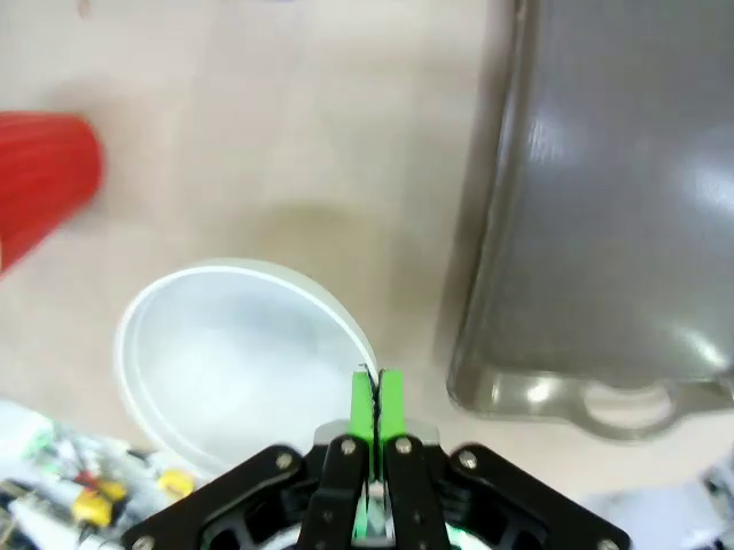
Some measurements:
The z-distance from the camera to the surface at (94, 221) is 223 millimetres.
The range from the camera to the surface at (227, 101) is 190 millimetres.
The camera is separated from the surface at (502, 134) by 162 millimetres.
distance from the surface at (584, 23) to the surface at (502, 134) is roughly 82 millimetres
Going straight from the surface at (514, 360) to the surface at (227, 101) covers 222 millimetres.
